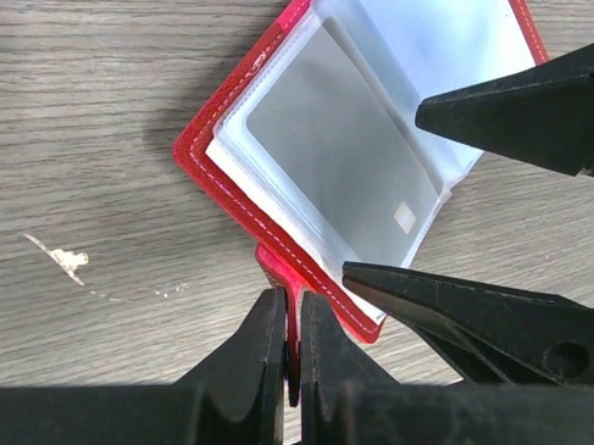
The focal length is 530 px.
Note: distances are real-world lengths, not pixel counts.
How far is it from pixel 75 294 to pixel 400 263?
0.12 meters

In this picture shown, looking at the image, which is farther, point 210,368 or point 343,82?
point 343,82

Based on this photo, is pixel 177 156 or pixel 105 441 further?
pixel 177 156

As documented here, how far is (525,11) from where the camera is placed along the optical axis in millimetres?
225

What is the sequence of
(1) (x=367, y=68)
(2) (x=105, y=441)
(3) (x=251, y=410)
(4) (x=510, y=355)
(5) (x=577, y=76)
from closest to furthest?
1. (2) (x=105, y=441)
2. (3) (x=251, y=410)
3. (4) (x=510, y=355)
4. (5) (x=577, y=76)
5. (1) (x=367, y=68)

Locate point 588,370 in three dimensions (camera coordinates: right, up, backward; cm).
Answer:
(5.9, -3.0, -10.6)

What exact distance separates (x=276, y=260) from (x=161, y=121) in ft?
0.19

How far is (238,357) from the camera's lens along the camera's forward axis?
0.09 metres

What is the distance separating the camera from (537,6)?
236mm

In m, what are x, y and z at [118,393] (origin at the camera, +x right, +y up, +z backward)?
(-0.011, -0.011, -0.033)

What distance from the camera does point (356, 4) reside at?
18.4cm

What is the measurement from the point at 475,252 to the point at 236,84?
151 millimetres

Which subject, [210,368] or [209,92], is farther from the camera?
[209,92]

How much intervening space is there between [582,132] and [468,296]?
7.2cm

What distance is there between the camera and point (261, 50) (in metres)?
0.17

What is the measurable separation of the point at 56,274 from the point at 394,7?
0.483 feet

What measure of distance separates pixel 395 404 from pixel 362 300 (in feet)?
0.46

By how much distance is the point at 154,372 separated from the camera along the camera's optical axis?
18.8 cm

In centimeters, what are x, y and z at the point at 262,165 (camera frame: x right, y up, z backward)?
(-1.1, 1.8, -16.3)

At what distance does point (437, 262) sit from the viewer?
244 mm

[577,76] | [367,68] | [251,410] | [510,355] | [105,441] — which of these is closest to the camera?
[105,441]

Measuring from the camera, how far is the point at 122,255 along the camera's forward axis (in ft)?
0.57

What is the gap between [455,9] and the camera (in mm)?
205
